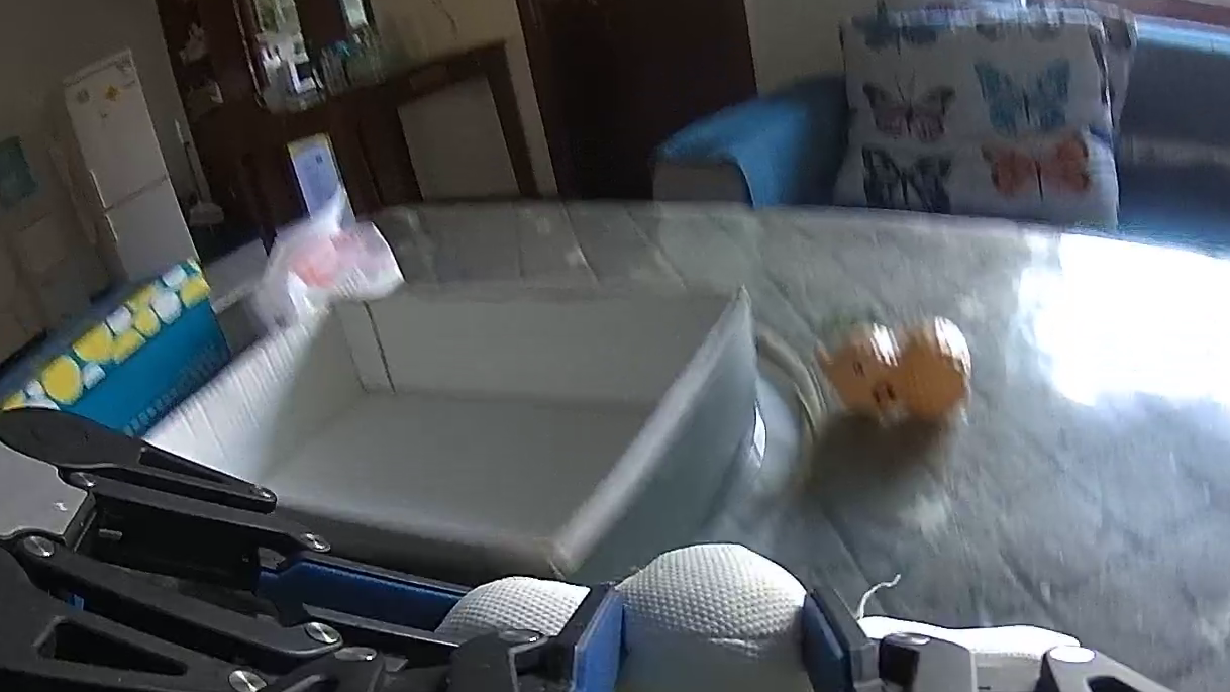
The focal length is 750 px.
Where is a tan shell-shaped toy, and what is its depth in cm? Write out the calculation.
Pixel: (910, 374)
Endpoints: (829, 380), (971, 366)
Span in the image = sqrt((971 - 829)**2 + (380 - 366)**2) = 143 px
Physical span ~ 6.8 cm
Distance from the camera = focal length * physical span / span in the image = 750 * 6.8 / 143 = 35.7 cm
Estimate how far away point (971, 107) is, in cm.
140.6
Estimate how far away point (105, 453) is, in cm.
15.3
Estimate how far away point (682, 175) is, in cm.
136.0
